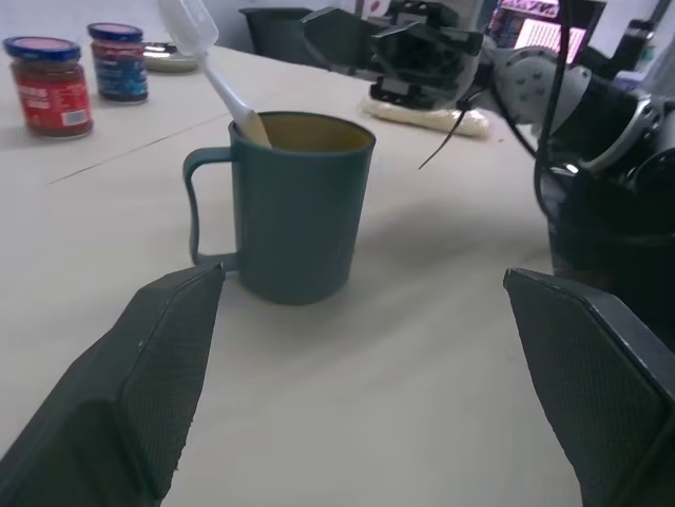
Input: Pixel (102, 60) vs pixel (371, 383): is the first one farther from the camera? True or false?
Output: True.
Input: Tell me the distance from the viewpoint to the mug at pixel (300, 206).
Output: About 21.6 centimeters from the camera.
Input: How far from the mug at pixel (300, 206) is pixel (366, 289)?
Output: approx 8.7 centimeters
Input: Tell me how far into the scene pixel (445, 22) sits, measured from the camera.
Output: I'd say 24.3 centimeters.
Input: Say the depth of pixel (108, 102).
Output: 49.8 centimeters or so.
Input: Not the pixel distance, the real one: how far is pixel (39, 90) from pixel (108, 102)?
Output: roughly 14.3 centimeters
